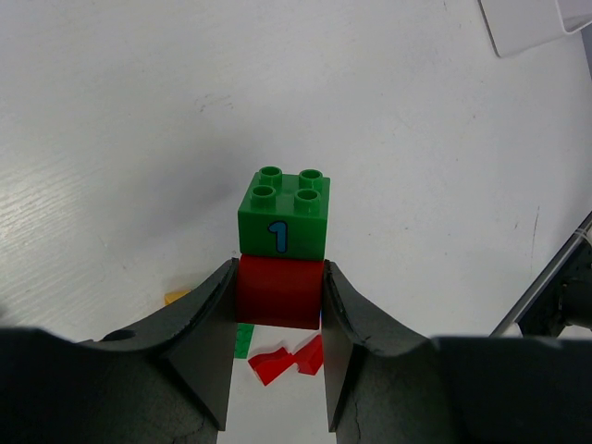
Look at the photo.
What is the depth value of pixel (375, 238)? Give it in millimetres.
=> Around 350 mm
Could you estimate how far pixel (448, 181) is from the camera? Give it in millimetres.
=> Around 397 mm
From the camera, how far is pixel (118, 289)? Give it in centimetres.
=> Around 24 cm
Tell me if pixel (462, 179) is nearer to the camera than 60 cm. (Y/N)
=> Y
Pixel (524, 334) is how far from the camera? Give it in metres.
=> Around 0.47 m
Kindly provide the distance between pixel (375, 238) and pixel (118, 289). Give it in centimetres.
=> Around 23 cm
